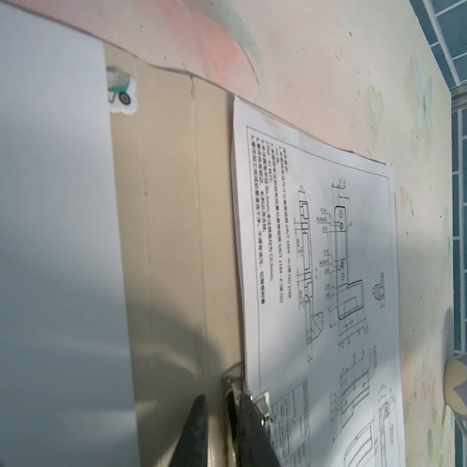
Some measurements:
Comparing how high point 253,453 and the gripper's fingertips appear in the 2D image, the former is lower.
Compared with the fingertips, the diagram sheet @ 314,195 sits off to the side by 58 mm to the right.
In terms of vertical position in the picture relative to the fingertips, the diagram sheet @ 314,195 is further up.
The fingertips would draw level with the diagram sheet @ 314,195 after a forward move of 91 mm.
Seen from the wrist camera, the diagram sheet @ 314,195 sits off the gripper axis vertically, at 47 mm up.
